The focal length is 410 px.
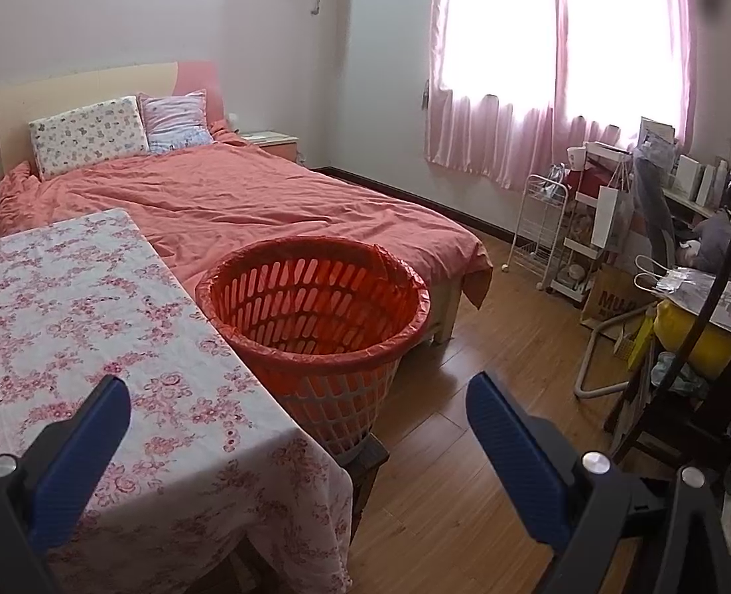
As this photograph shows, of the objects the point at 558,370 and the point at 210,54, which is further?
the point at 210,54

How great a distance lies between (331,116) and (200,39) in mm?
1346

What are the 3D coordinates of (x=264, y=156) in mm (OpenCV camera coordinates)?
(-527, -747, 2038)

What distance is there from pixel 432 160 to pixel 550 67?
3.584 feet

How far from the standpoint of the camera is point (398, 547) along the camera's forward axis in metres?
0.879

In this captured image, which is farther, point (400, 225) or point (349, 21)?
point (349, 21)

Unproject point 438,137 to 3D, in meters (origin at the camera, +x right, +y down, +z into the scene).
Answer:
(0.526, -1.080, 2.629)

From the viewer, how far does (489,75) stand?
222.8cm

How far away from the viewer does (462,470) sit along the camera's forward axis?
109.9 cm

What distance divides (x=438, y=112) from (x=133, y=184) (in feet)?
6.503

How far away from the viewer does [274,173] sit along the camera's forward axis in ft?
5.839

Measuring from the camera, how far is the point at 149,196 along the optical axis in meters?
1.417

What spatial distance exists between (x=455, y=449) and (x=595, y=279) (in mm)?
1133

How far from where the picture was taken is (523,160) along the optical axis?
2.239 m

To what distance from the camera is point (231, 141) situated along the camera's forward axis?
2180 millimetres

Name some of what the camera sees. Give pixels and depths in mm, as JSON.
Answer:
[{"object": "orange basket", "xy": [314, 299], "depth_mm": 634}]

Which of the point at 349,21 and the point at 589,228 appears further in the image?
the point at 349,21

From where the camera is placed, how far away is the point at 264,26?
242.8 cm
